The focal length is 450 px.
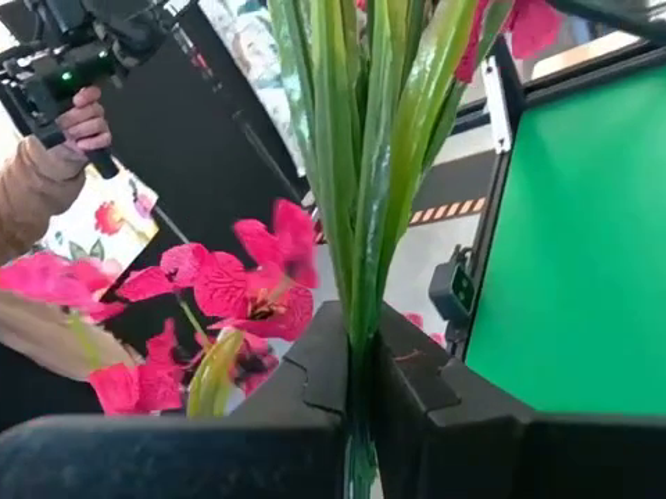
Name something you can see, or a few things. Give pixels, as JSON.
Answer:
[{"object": "red blossoms", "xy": [264, 283]}]

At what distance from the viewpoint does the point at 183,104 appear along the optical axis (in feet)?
7.627

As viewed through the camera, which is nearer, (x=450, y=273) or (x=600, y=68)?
(x=450, y=273)

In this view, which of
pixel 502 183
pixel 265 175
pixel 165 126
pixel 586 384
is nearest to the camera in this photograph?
pixel 586 384

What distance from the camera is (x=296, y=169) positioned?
9.443 ft

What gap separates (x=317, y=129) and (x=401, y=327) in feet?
0.135

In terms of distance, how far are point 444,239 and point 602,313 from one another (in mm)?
1546

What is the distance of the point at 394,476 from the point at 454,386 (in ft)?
0.089

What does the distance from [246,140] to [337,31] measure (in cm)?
265.0

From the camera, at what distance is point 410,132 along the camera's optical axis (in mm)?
84

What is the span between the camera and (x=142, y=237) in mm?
1882

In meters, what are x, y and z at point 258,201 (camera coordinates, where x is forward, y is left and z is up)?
(2.616, 0.436, 0.280)

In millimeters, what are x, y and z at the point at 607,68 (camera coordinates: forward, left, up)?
(712, -424, 280)

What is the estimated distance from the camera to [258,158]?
2.668m

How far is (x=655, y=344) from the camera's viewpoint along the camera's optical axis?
36.5 cm

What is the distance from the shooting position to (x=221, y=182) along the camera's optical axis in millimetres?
2425

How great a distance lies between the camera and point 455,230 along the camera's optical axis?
1.936 metres

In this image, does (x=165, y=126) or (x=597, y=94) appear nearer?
(x=597, y=94)
